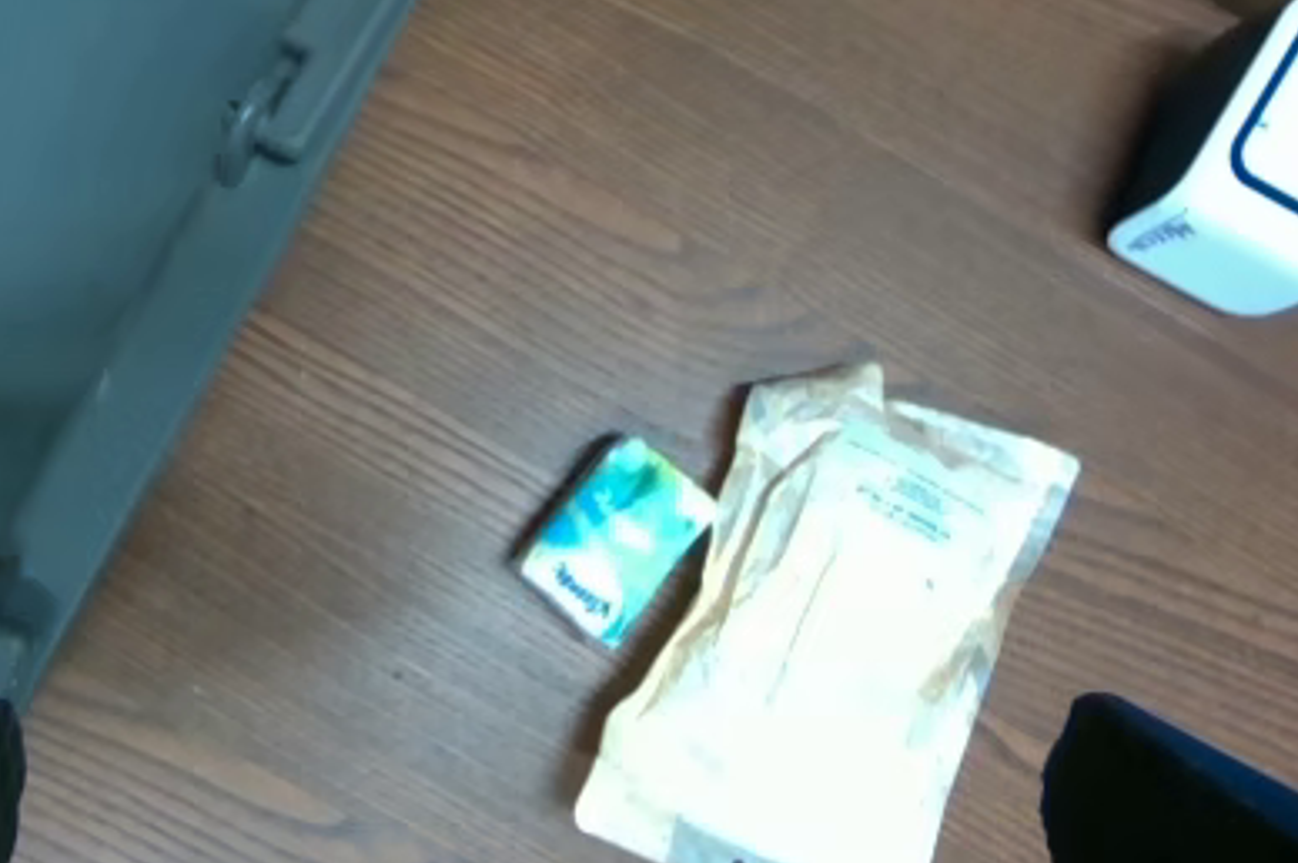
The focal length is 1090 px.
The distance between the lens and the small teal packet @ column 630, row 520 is 0.440 metres.
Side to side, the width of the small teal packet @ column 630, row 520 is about 0.050 metres.
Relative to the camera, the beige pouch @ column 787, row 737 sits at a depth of 0.436 metres.
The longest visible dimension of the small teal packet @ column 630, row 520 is 0.073 metres.
